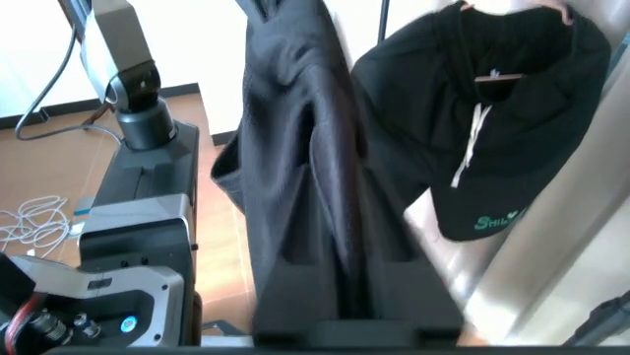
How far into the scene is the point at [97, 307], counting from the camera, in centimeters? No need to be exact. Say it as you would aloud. thirty-seven centimetres
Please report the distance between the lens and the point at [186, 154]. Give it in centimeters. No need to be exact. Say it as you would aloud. fifty-five centimetres
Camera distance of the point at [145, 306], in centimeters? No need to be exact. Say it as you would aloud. thirty-seven centimetres
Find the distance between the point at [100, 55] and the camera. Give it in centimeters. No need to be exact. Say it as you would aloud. forty-three centimetres
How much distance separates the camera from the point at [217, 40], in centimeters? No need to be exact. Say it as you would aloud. one hundred fifty-eight centimetres
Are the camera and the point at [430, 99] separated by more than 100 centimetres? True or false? false
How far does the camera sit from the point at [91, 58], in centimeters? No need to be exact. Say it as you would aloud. forty-four centimetres
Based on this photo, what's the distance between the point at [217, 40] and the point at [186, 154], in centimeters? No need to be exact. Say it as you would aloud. one hundred twenty-five centimetres
